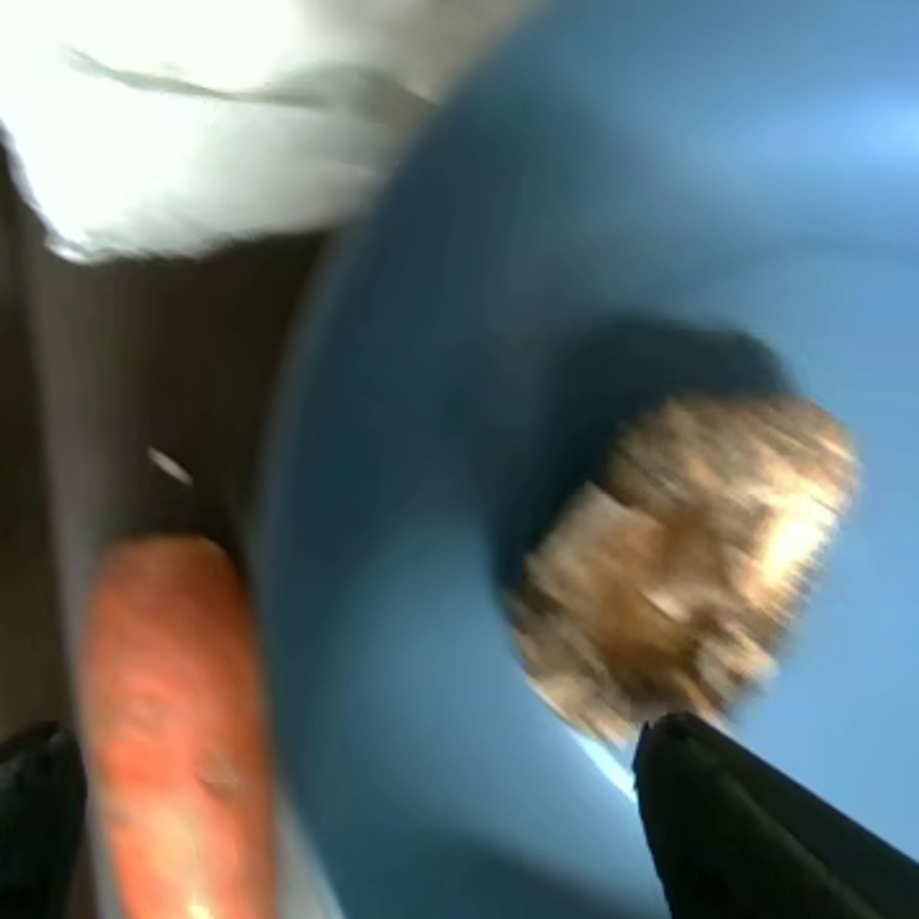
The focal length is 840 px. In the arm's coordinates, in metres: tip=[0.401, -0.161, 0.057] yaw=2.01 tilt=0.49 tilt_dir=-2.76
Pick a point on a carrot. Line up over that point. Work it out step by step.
Carrot: at (178, 732)
Spot straight below the gripper: (347, 658)
Error right in the image ≈ -0.026 m
Error up in the image ≈ -0.006 m
Image right, in the arm's axes = (cos(yaw), sin(yaw)) = (cos(2.01), sin(2.01)) = (-0.425, 0.905)
Image up, in the arm's axes = (-sin(yaw), cos(yaw)) = (-0.905, -0.425)
Move = error right * image right + error up * image up = -0.026 * (-0.425, 0.905) + (-0.006) * (-0.905, -0.425) = (0.016, -0.021) m
Goal = tip + move = (0.401, -0.161) + (0.016, -0.021) = (0.417, -0.182) m
Distance to move = sqrt(0.016^2 + (-0.021)^2) = 0.026 m
Lined up before the move (within 0.02 m)? 0.026 >= 0.02, so no
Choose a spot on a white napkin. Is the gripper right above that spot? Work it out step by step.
White napkin: at (207, 117)
Spot straight below the gripper: (347, 658)
Error right in the image ≈ -0.027 m
Error up in the image ≈ 0.096 m
Image right, in the arm's axes = (cos(yaw), sin(yaw)) = (cos(2.01), sin(2.01)) = (-0.425, 0.905)
Image up, in the arm's axes = (-sin(yaw), cos(yaw)) = (-0.905, -0.425)
Move = error right * image right + error up * image up = -0.027 * (-0.425, 0.905) + 0.096 * (-0.905, -0.425) = (-0.075, -0.065) m
Goal = tip + move = (0.401, -0.161) + (-0.075, -0.065) = (0.326, -0.226) m
Distance to move = sqrt((-0.075)^2 + (-0.065)^2) = 0.099 m
Lined up (within 0.02 m)? 0.099 >= 0.02, so no
